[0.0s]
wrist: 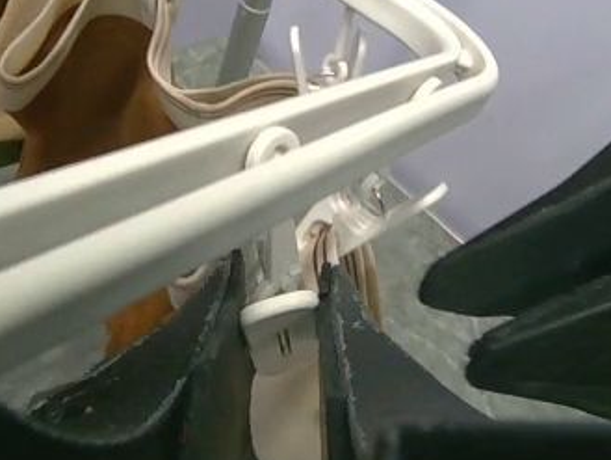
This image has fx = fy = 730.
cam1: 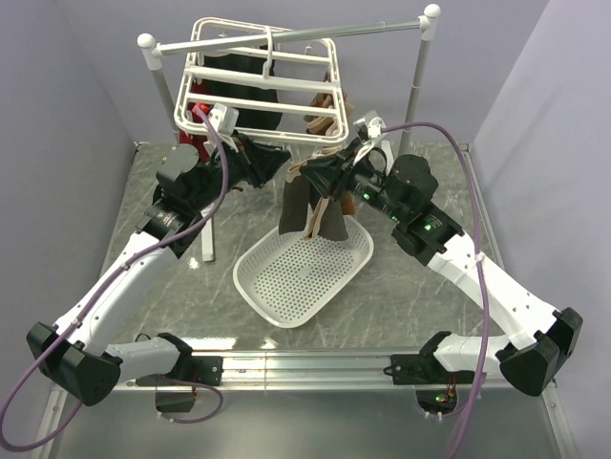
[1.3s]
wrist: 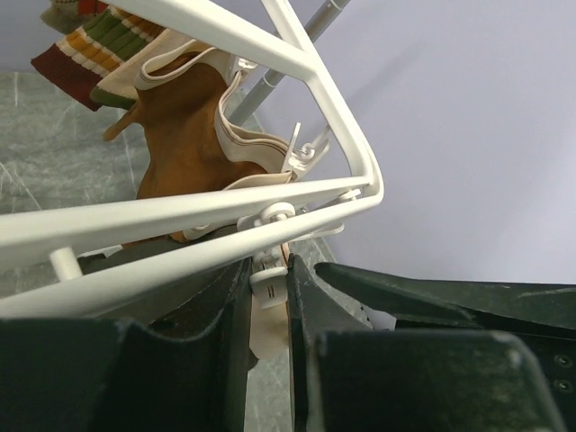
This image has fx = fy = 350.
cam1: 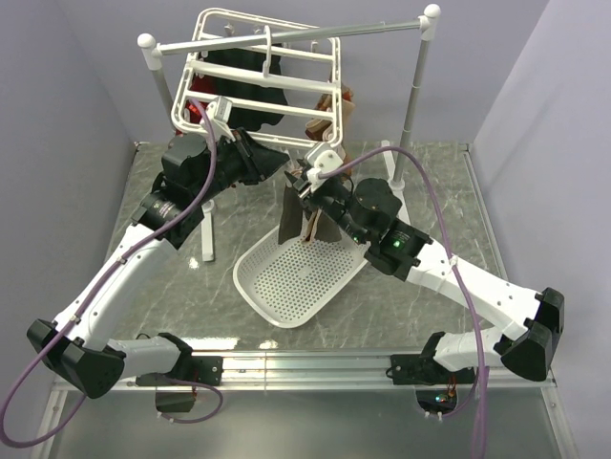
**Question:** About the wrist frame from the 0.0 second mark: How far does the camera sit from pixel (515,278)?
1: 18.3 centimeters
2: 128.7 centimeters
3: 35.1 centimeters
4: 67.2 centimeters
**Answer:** 1

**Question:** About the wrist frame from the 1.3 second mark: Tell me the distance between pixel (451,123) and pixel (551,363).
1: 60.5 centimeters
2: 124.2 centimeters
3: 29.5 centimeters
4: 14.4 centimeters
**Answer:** 1

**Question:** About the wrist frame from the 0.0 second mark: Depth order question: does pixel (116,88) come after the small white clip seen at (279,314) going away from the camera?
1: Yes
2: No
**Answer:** 1

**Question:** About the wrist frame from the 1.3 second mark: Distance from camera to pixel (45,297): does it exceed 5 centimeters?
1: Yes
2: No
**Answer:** 1

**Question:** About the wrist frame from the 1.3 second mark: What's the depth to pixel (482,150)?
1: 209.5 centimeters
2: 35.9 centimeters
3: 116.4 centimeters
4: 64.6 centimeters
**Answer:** 4

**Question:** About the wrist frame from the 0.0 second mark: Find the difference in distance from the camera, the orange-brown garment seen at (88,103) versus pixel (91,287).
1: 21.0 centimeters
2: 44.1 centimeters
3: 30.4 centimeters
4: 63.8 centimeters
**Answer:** 1

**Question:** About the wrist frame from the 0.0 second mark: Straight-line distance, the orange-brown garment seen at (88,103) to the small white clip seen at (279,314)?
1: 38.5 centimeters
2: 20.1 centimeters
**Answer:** 2

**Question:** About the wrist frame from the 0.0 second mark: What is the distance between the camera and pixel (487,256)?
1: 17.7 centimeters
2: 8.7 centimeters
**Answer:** 1

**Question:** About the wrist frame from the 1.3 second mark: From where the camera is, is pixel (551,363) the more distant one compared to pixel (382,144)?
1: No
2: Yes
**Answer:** 1

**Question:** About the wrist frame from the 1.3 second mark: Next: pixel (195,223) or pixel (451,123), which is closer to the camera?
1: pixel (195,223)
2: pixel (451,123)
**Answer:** 1

